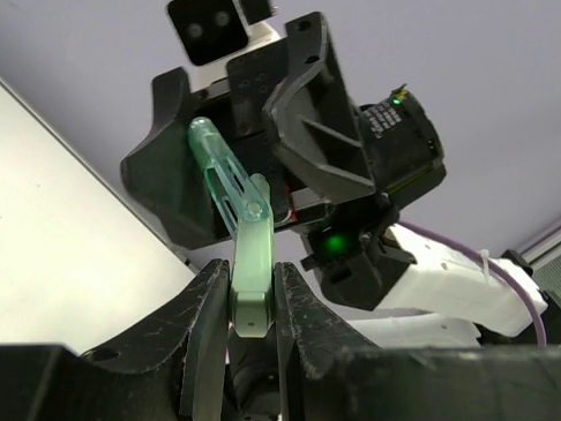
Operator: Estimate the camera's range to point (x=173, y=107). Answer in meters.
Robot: approximately 0.228 m
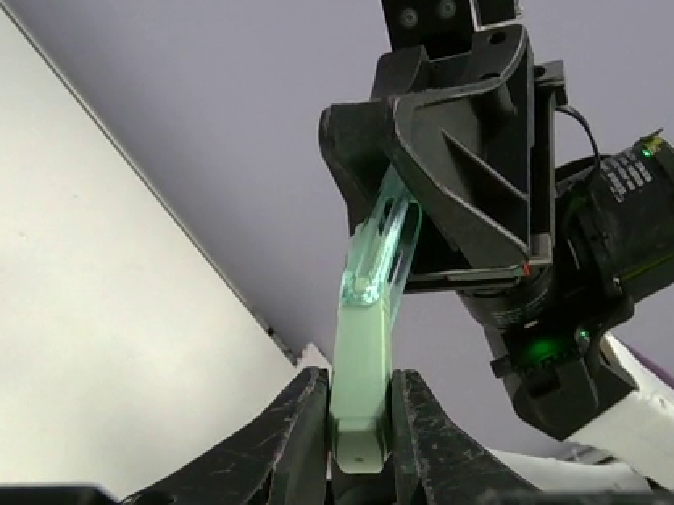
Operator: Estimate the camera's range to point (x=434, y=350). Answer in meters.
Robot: approximately 0.726 m
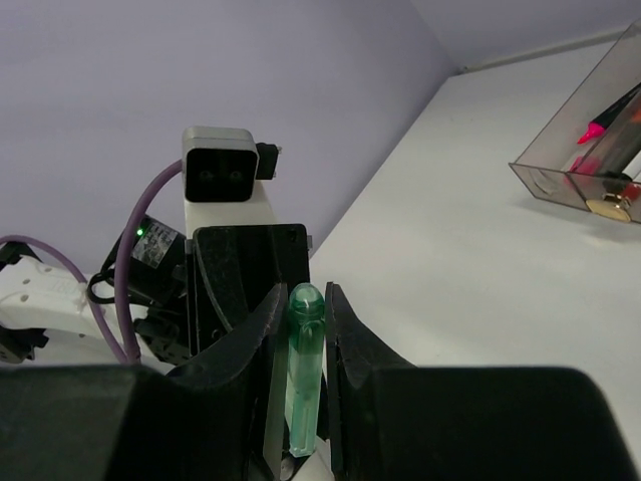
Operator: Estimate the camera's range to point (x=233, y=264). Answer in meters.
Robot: approximately 0.217 m
